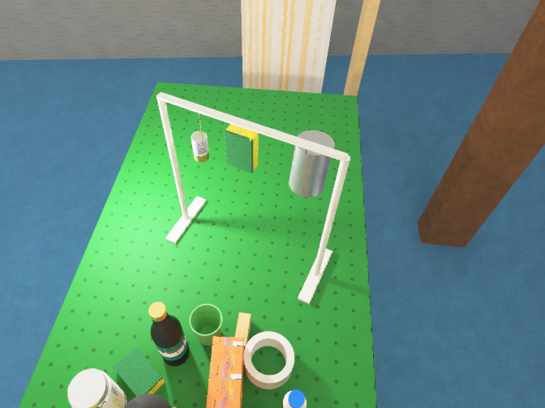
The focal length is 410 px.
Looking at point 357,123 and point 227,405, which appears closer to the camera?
point 227,405

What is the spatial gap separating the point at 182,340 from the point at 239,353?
0.118 m

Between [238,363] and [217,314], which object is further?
[217,314]

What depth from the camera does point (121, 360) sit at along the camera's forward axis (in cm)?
84.4

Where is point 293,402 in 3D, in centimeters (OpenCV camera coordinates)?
(3.8, 35.9, 74.5)

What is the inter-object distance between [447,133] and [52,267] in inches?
92.76

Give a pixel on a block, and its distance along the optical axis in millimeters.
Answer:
(243,327), 900 millimeters

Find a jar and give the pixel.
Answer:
(95, 391)

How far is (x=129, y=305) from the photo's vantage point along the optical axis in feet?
3.143

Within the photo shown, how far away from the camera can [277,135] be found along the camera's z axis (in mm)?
724

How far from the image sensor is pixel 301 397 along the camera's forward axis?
0.751 m

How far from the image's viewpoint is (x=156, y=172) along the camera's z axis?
48.04 inches

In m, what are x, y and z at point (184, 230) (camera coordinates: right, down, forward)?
(-0.236, 0.071, 1.089)

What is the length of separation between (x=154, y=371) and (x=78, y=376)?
16.0 cm

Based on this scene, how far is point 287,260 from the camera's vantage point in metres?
1.055

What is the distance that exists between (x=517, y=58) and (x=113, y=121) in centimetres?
216.1

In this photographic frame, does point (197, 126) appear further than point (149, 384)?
Yes

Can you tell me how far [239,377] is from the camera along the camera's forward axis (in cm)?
78.6

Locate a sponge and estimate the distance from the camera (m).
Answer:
[139, 373], 0.830 m

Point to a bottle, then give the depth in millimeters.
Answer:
(294, 400), 748 millimeters

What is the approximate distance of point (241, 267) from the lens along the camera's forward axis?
1.035 metres
